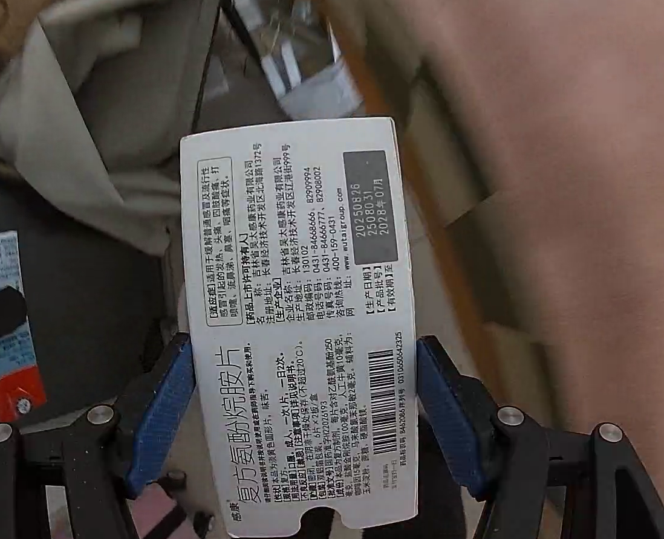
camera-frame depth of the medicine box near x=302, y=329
About 10.9 cm
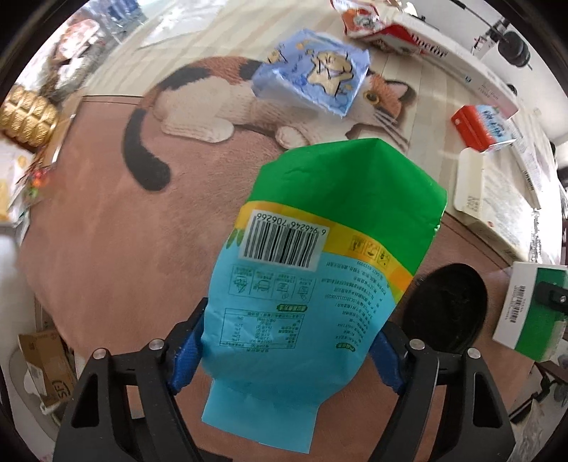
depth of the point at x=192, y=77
About 16.6 cm
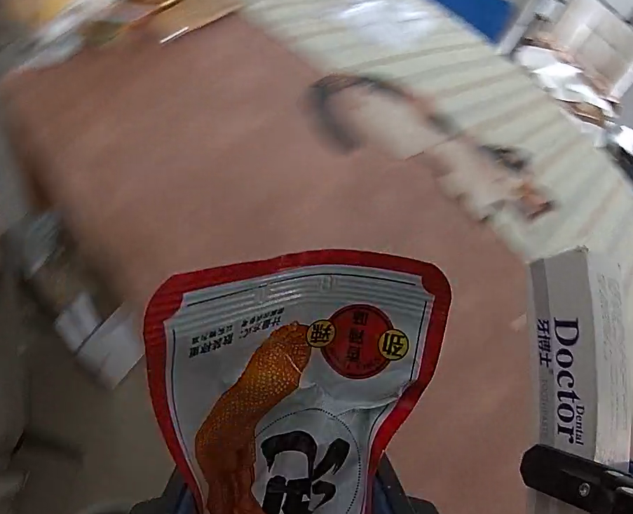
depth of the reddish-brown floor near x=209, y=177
About 37.7 cm
